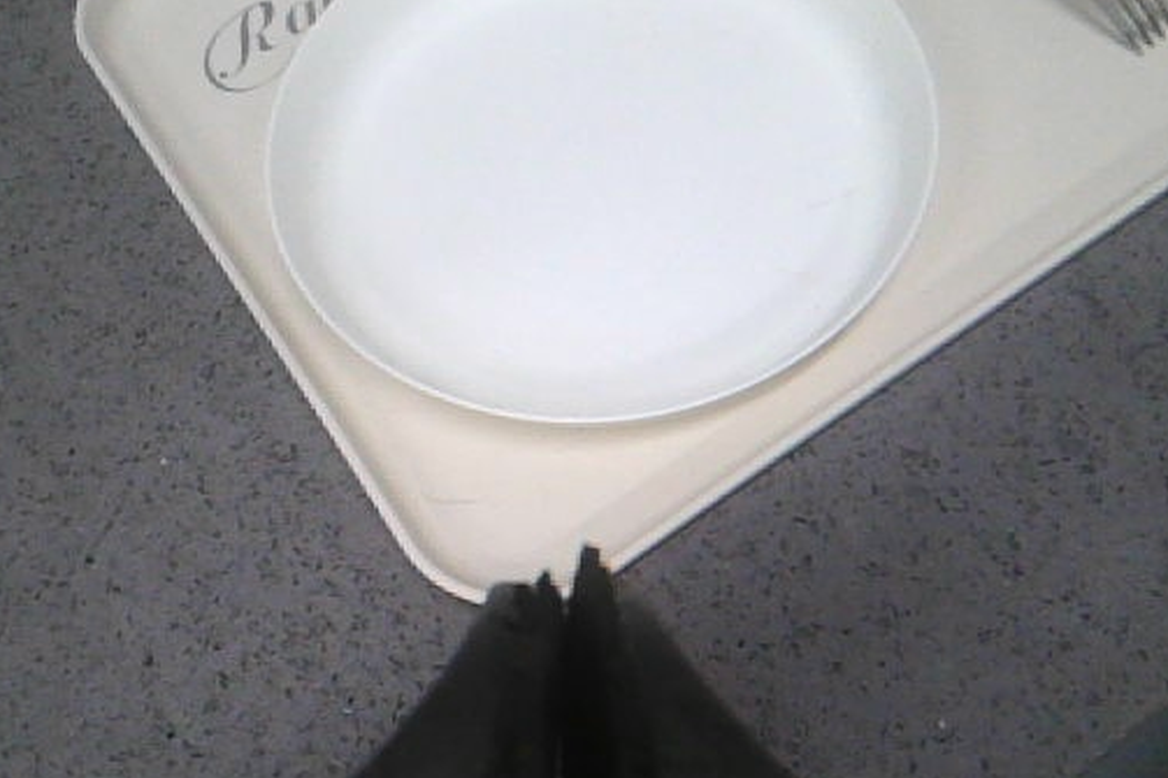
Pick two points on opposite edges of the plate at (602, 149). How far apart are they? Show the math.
Physical size: about 18.4 cm
Edge pixels: (268, 161), (934, 161)
Size in the image = 934 - 268 = 666 px
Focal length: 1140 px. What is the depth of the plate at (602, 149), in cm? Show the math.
Depth = focal length * physical size / size in the image = 1140 * 18.4 / 666 = 31.5 cm
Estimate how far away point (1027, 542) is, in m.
0.274
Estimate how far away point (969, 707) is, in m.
0.258
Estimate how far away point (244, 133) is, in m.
0.352
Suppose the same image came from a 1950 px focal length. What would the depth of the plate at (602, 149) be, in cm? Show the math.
Depth = focal length * physical size / size in the image = 1950 * 18.4 / 666 = 53.9 cm
